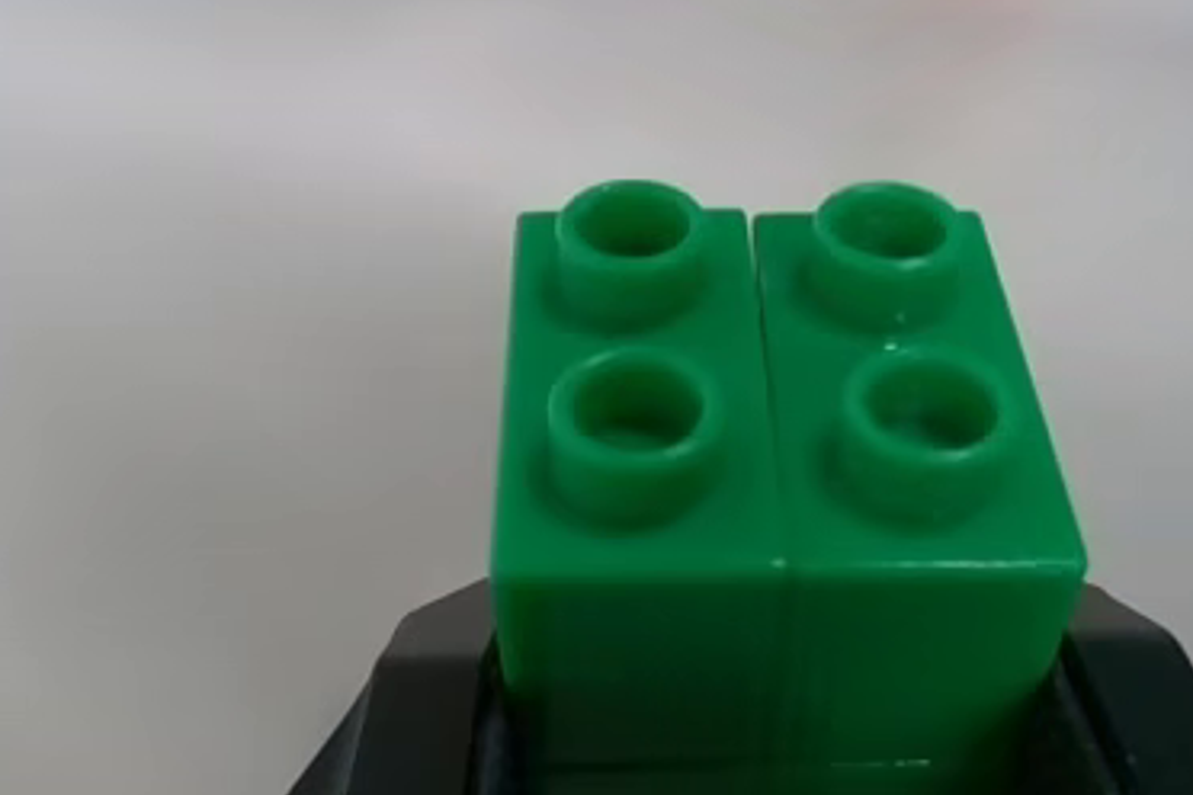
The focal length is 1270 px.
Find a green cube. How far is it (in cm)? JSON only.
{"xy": [636, 552], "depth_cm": 7.1}
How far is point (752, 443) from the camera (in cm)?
7.6
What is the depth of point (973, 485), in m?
0.071
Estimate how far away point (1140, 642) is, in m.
0.077
